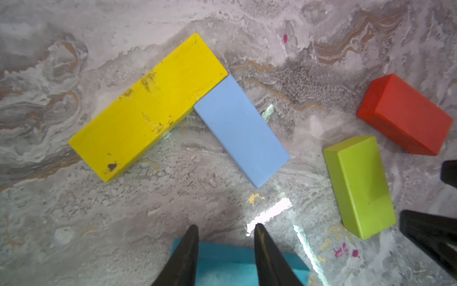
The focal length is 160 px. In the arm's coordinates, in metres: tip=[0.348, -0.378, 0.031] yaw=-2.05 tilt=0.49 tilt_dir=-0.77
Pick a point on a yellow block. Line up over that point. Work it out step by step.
Yellow block: at (148, 109)
Where the gripper would land: (223, 219)
Error right in the picture ≈ -0.044 m
Error up in the picture ≈ 0.066 m
Picture right, in the arm's axes = (cos(yaw), sin(yaw)) = (cos(-2.05), sin(-2.05)) = (-0.461, -0.887)
Picture up, in the arm's axes = (-sin(yaw), cos(yaw)) = (0.887, -0.461)
Move = error right × picture right + error up × picture up = -0.044 × (-0.461, -0.887) + 0.066 × (0.887, -0.461) = (0.079, 0.009) m
Goal = tip + move = (0.348, -0.378) + (0.079, 0.009) = (0.427, -0.369) m
Length of the move = √(0.079² + 0.009²) = 0.080 m
Lined up to begin with (within 0.02 m)? 0.080 ≥ 0.02, so no
